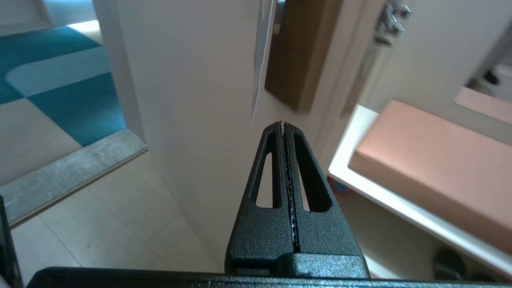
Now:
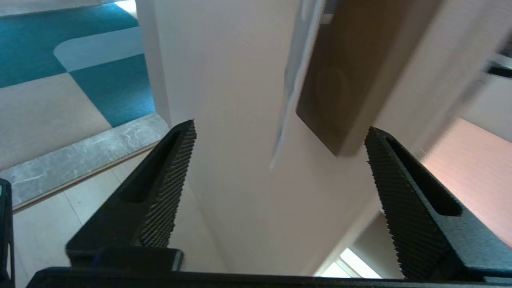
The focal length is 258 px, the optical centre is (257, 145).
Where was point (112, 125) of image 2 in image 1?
[82, 145]
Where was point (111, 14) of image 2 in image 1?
[65, 37]
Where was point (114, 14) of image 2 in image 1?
[68, 37]
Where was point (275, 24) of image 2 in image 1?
[241, 27]
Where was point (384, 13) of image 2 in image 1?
[310, 11]
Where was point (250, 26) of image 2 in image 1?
[221, 31]
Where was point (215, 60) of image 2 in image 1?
[190, 64]
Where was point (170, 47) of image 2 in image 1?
[141, 60]
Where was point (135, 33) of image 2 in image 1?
[93, 54]
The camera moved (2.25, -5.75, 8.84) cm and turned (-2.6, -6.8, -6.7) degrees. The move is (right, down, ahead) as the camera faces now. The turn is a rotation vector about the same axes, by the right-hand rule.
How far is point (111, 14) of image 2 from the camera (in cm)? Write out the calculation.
Match in image 1: (65, 37)
Lens distortion: small
Corrected for the turn = (65, 37) rotated by (2.6, 6.8, 6.7) degrees = (119, 13)
Disparity in x = 119 - 111 = 8 px, too small to triangulate
Depth ≈ 231.2 cm
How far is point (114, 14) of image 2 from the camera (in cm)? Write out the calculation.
Match in image 1: (68, 37)
Lens distortion: small
Corrected for the turn = (68, 37) rotated by (2.6, 6.8, 6.7) degrees = (121, 13)
Disparity in x = 121 - 114 = 7 px, too small to triangulate
Depth ≈ 231.5 cm
